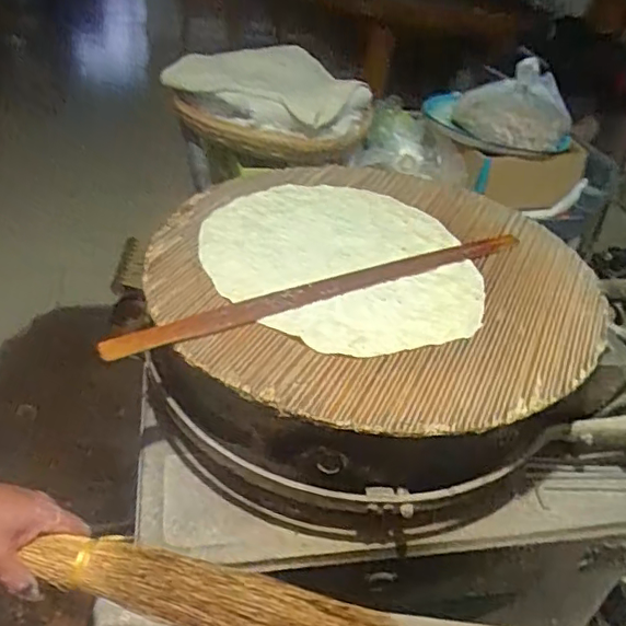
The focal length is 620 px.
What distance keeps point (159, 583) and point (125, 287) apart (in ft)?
5.38

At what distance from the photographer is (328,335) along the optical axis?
0.78 m

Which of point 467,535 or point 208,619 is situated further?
point 467,535

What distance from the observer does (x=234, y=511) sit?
0.85 meters

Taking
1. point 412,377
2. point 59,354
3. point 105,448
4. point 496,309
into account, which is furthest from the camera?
point 59,354

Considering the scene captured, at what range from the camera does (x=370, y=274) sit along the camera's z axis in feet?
2.91

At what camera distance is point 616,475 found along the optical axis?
95.5cm

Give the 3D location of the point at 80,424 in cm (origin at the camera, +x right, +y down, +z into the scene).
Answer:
(-71.7, 34.3, 192.6)

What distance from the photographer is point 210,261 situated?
0.87m

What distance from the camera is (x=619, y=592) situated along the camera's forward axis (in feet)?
4.87

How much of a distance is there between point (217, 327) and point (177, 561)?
303 mm

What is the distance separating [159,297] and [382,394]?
1.028 ft

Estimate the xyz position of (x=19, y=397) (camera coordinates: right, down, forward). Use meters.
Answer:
(-0.936, 0.270, 1.990)

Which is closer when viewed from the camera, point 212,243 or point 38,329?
point 212,243

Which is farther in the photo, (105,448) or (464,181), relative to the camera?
(105,448)

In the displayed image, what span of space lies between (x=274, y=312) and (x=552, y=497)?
0.49m

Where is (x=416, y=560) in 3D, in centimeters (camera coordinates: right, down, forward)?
(13.8, 33.1, 83.4)

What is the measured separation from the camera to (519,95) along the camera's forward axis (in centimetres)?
152.8

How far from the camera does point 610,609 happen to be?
4.891ft

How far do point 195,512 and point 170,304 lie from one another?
11.14 inches

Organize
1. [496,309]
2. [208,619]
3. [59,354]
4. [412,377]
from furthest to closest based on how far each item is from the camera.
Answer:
[59,354]
[496,309]
[412,377]
[208,619]

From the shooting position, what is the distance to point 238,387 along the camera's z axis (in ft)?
2.32

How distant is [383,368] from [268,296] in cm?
17.9
